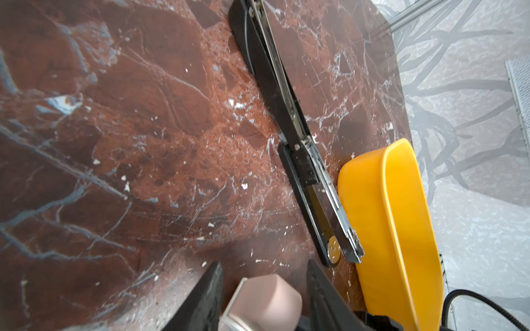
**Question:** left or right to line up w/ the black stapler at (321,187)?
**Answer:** right

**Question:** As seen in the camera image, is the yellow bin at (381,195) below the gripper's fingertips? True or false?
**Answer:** false

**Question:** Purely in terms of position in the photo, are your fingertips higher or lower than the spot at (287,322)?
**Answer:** higher

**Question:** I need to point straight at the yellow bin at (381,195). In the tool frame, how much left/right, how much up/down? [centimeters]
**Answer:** right 13.1 cm, down 3.3 cm

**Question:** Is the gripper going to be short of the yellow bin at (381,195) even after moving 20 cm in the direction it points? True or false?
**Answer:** false

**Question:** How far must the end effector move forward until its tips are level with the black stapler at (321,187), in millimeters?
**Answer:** 99 mm

